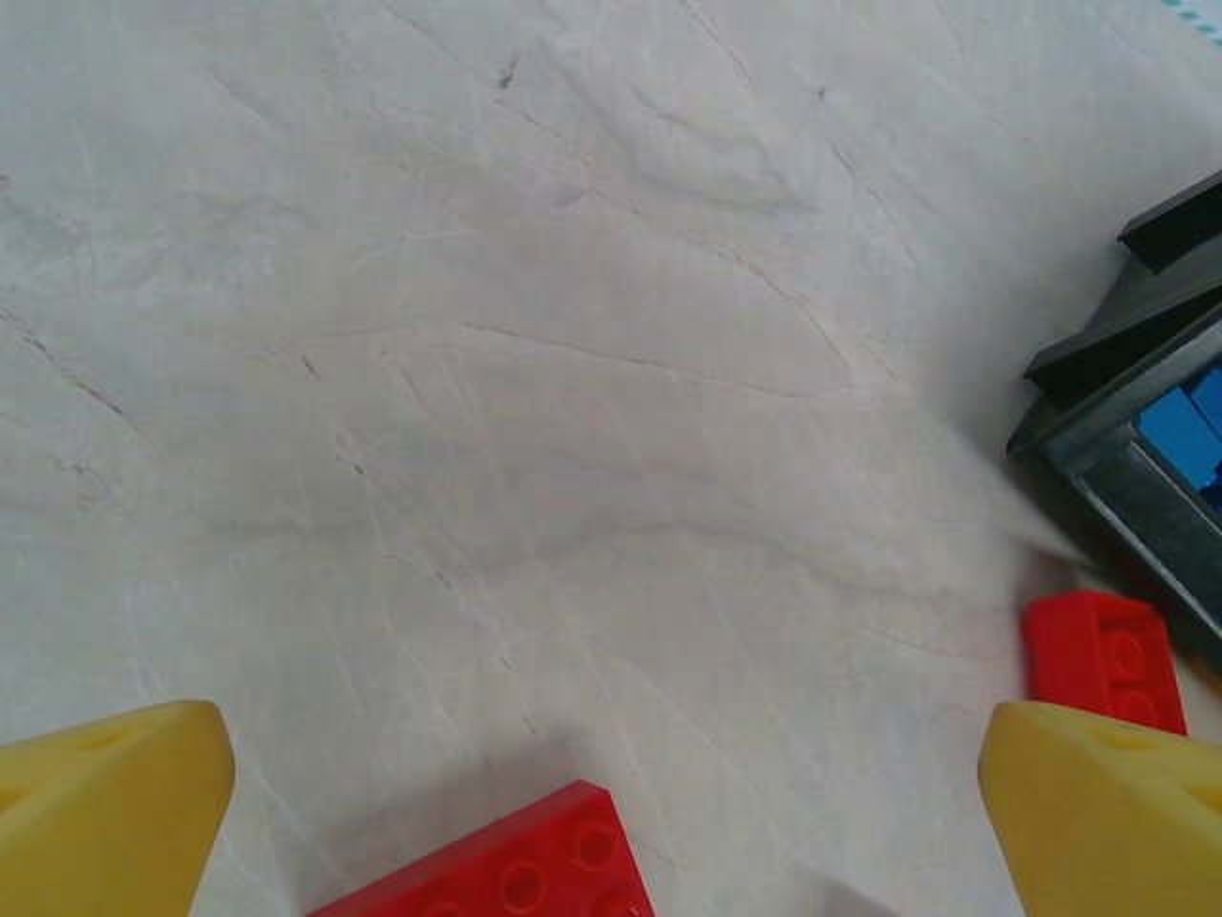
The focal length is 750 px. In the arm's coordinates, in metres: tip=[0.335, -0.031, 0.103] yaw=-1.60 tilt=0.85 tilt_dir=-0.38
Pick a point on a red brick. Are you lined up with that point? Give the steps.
Red brick: pixel (506, 870)
Spot straight below the gripper: (468, 734)
Offset right in the picture ~ 0.005 m
Offset up in the picture ~ -0.024 m
Picture right, in the arm's axes = (cos(yaw), sin(yaw)) = (cos(-1.60), sin(-1.60)) = (-0.029, -1.000)
Picture up, in the arm's axes = (-sin(yaw), cos(yaw)) = (1.000, -0.029)
Move = offset right * picture right + offset up * picture up = 0.005 * (-0.029, -1.000) + (-0.024) * (1.000, -0.029) = (-0.024, -0.004) m
Target = tip + move = (0.335, -0.031) + (-0.024, -0.004) = (0.311, -0.035) m
Distance to move = sqrt((-0.024)**2 + (-0.004)**2) = 0.024 m
Lined up (within 0.02 m)? 0.024 >= 0.02, so no
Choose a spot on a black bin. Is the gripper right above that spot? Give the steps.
Black bin: pixel (1146, 383)
Spot straight below the gripper: (468, 734)
Offset right in the picture ~ 0.162 m
Offset up in the picture ~ 0.084 m
Picture right, in the arm's axes = (cos(yaw), sin(yaw)) = (cos(-1.60), sin(-1.60)) = (-0.029, -1.000)
Picture up, in the arm's axes = (-sin(yaw), cos(yaw)) = (1.000, -0.029)
Move = offset right * picture right + offset up * picture up = 0.162 * (-0.029, -1.000) + 0.084 * (1.000, -0.029) = (0.079, -0.164) m
Target = tip + move = (0.335, -0.031) + (0.079, -0.164) = (0.414, -0.195) m
Distance to move = sqrt(0.079**2 + (-0.164)**2) = 0.182 m
Lined up (within 0.02 m)? 0.182 >= 0.02, so no
